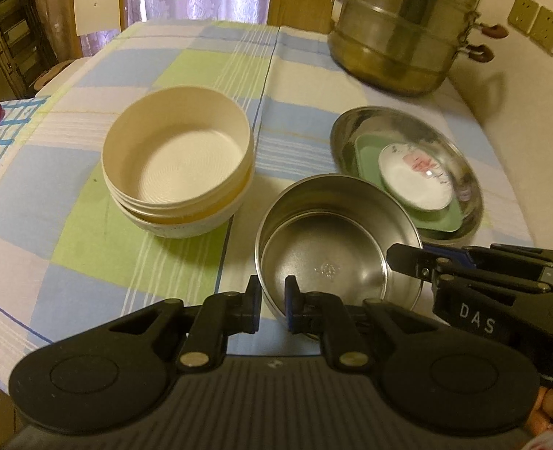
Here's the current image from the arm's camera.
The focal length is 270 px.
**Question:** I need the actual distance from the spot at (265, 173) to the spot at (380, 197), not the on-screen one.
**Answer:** 14.5 centimetres.

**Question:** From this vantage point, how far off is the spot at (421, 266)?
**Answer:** 14.8 centimetres.

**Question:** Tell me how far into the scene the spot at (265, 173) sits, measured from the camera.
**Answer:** 29.5 centimetres.

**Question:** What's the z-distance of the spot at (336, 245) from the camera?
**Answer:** 20.7 centimetres.

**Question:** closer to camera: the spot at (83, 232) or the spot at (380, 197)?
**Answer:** The spot at (380, 197).

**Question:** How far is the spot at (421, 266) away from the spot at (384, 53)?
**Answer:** 38.3 centimetres.

